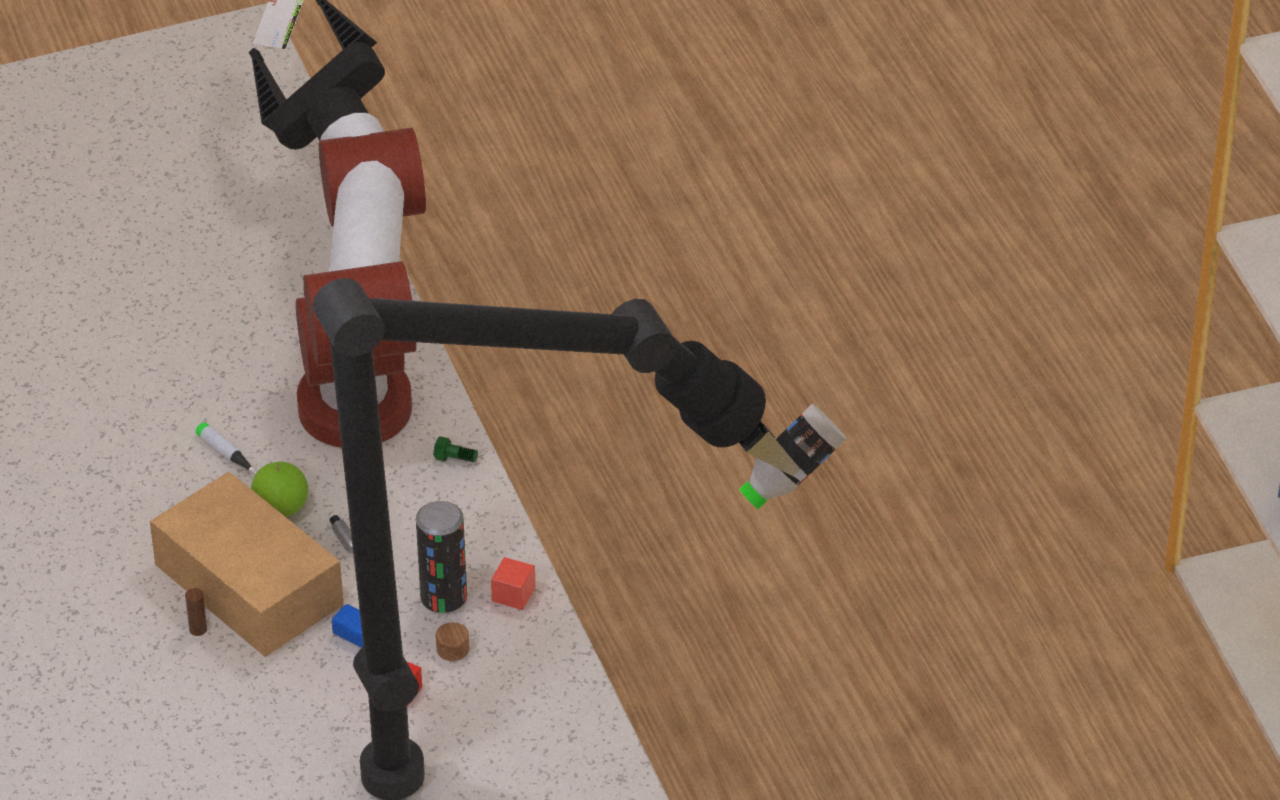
Find the depth of the cylinder at pixel (x=452, y=641). Depth: 4.6 m.
Compute the depth of the cube at pixel (x=513, y=583) in camera coordinates. Roughly 4.6 m.
distance camera the box at pixel (x=247, y=563) Roughly 4.6 m.
